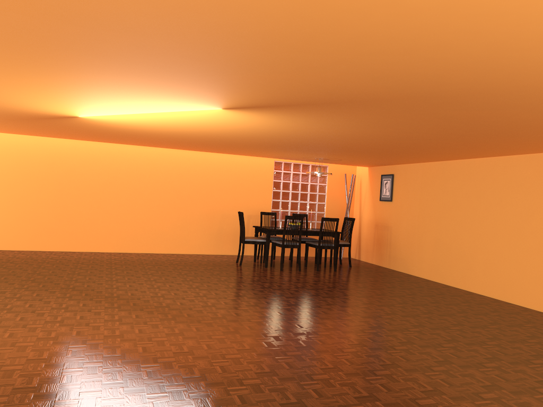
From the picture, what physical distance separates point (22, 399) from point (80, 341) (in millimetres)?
895

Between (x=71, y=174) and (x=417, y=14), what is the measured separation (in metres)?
6.74

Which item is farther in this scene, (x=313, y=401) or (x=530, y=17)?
(x=313, y=401)

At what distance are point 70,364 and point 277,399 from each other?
1230 mm

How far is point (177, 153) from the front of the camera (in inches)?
310

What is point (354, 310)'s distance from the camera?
4549 mm

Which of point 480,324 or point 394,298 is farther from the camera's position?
point 394,298

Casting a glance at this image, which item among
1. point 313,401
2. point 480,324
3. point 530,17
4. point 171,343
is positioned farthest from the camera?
point 480,324

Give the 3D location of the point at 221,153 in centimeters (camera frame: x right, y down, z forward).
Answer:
(-86, -86, 811)

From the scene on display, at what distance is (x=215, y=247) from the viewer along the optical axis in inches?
320

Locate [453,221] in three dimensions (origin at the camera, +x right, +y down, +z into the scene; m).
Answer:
(2.47, 0.24, 6.40)

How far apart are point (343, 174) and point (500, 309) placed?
14.2ft

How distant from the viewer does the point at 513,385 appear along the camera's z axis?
2826 millimetres

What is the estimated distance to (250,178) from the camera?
8.29 meters

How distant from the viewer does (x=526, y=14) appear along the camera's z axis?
161 cm

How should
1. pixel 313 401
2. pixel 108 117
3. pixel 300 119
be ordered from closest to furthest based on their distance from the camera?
pixel 313 401 → pixel 300 119 → pixel 108 117

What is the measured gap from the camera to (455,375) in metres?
2.93

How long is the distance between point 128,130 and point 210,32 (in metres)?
3.71

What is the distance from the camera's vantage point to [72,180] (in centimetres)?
735

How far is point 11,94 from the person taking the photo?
3.67 meters

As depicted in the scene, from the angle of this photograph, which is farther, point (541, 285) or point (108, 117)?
point (541, 285)

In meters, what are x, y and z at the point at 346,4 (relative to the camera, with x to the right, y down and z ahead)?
(0.26, -0.69, 1.63)

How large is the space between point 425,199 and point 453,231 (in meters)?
0.77
